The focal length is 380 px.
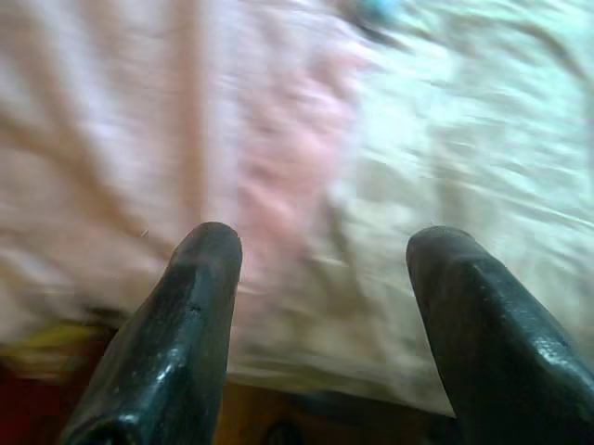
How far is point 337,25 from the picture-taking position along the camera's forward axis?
29.3cm

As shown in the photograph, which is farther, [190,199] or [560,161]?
[560,161]

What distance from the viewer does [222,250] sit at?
85 mm

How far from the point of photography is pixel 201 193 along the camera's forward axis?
245 mm

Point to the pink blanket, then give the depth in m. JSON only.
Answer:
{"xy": [139, 139], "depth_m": 0.236}

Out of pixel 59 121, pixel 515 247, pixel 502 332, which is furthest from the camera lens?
pixel 515 247

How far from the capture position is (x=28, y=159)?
22.6cm

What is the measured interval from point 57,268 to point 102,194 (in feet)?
0.193

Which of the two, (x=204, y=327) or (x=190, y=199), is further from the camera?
(x=190, y=199)

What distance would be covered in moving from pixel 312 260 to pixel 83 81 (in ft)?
0.611

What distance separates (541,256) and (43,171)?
13.35 inches

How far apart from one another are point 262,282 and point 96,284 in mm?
110

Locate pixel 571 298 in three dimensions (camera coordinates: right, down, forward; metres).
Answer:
(0.193, 0.057, 0.261)

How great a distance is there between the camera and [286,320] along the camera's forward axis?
0.278m

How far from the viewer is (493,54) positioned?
34.1cm

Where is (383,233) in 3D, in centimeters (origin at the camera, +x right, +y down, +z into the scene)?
(6.2, 1.1, 27.2)

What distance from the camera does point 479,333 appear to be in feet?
0.218

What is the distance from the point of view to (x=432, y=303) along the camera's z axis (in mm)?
87
